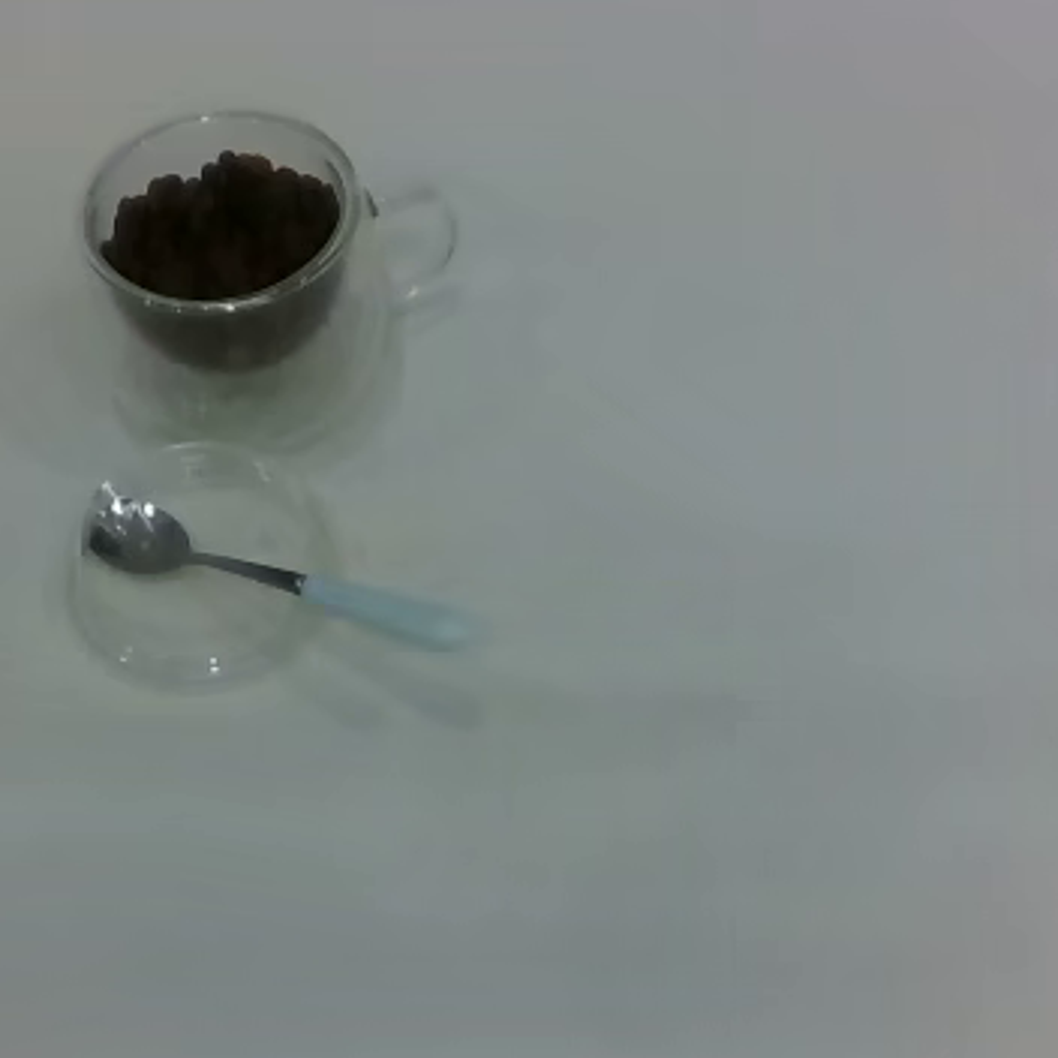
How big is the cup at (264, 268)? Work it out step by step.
Actual span ≈ 10.2 cm
Endpoints: (248, 440), (279, 120)
Span in pixels = √((279 - 248)² + (440 - 120)²) = 321 px
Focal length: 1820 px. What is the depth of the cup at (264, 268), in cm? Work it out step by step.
Depth = focal length · actual span / span in pixels = 1820 · 10.2 / 321 = 57.8 cm
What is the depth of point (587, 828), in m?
0.52
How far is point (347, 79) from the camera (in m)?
0.70
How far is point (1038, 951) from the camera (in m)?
0.50
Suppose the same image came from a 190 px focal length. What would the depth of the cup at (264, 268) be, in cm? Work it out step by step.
Depth = focal length · actual span / span in pixels = 190 · 10.2 / 321 = 6.0 cm
